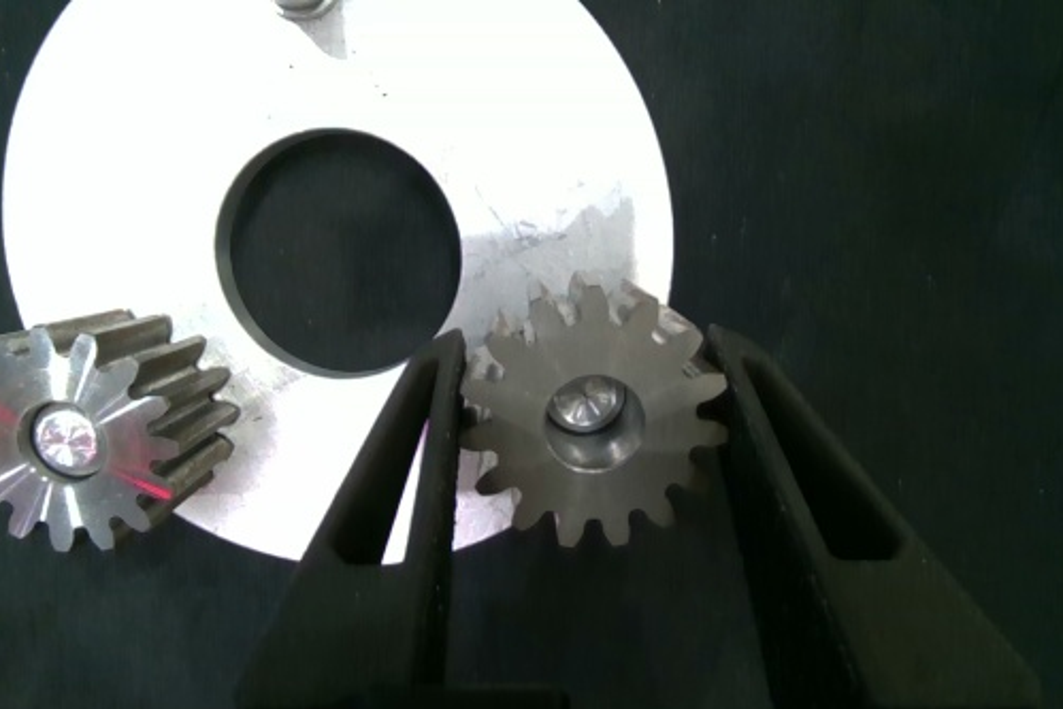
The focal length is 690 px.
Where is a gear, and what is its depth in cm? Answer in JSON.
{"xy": [94, 418], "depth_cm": 11.8}
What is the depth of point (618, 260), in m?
0.141
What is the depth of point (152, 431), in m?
0.120
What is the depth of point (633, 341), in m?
0.103
